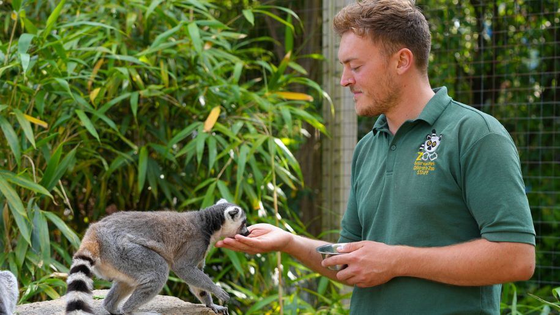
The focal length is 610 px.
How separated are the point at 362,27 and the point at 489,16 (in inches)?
126

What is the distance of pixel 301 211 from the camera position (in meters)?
4.73

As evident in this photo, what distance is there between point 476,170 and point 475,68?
134 inches

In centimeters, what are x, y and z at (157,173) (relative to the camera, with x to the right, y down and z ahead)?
(-74, 10, 370)

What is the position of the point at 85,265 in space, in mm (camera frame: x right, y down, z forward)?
(-712, 396, 2240)

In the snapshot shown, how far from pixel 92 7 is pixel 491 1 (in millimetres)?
2888

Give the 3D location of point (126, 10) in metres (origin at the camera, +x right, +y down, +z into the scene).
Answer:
(-0.99, -0.95, 3.96)

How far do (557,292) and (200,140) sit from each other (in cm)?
198

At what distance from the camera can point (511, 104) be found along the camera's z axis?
455cm

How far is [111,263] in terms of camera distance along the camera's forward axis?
241 cm

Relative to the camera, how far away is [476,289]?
1.64 m

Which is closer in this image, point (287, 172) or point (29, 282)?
point (29, 282)

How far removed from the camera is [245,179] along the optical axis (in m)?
3.71

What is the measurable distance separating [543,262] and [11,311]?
3.92 metres

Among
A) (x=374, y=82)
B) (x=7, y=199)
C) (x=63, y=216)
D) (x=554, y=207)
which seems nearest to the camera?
(x=374, y=82)

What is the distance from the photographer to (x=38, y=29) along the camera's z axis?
3.89 meters

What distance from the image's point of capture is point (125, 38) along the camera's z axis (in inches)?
156

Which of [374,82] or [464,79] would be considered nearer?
[374,82]

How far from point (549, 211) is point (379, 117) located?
3.17 meters

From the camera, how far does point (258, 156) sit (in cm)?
406

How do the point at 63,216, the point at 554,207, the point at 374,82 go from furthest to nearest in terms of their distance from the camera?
the point at 554,207 → the point at 63,216 → the point at 374,82

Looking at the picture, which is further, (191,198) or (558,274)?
(558,274)

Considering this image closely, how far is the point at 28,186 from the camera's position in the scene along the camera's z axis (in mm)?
2957
